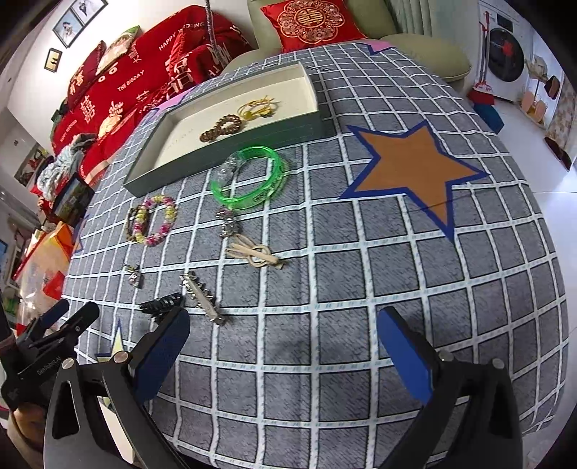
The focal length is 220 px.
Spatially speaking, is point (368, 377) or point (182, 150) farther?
point (182, 150)

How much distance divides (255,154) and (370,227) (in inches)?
5.88

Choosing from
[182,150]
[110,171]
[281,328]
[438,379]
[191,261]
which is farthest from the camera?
[110,171]

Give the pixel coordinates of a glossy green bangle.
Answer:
(249, 178)

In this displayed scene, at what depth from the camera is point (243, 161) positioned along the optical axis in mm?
236

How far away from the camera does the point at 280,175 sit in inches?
8.11

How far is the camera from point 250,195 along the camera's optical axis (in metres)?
0.193

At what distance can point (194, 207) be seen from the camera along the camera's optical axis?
231 mm

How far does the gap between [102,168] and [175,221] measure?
1566 mm

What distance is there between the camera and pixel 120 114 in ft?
4.024

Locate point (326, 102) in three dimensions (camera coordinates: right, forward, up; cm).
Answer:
(6.0, 25.3, 19.7)

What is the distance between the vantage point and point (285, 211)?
191mm

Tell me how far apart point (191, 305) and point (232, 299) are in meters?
0.042

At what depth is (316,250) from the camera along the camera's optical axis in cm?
16.7

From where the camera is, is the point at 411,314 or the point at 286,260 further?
the point at 286,260

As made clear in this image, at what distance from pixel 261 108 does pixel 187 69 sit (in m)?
0.825

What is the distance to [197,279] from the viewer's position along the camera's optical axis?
0.621 feet

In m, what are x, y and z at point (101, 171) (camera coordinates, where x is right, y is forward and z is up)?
(-1.323, 1.149, 0.552)
